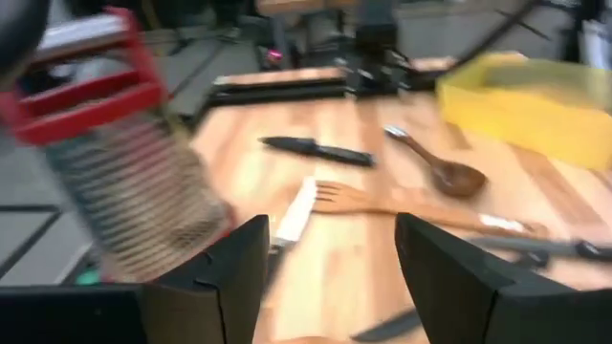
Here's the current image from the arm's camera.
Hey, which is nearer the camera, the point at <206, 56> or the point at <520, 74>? I'd say the point at <520, 74>.
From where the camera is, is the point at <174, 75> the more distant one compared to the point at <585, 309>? Yes
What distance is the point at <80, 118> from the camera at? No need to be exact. About 23 centimetres from the camera.
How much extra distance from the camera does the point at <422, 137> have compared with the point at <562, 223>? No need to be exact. It's 17 centimetres deeper.
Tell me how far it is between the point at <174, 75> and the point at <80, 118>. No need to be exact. Just about 345 centimetres.
